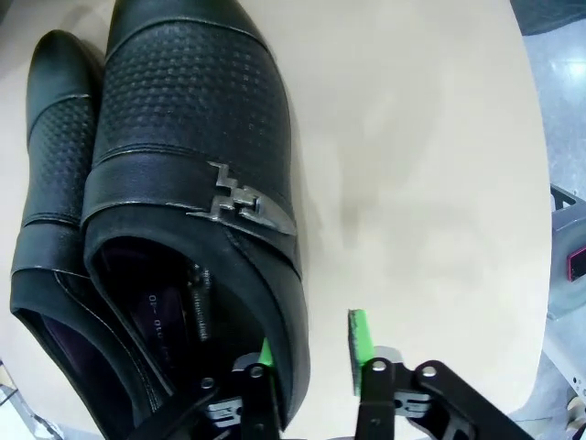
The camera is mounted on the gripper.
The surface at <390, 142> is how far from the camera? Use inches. 6.8
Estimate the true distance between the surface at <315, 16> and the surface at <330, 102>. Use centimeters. 5.1
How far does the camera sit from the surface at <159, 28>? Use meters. 0.129
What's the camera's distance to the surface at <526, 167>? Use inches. 6.4
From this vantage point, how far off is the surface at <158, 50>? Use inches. 5.0
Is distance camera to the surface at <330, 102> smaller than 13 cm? no
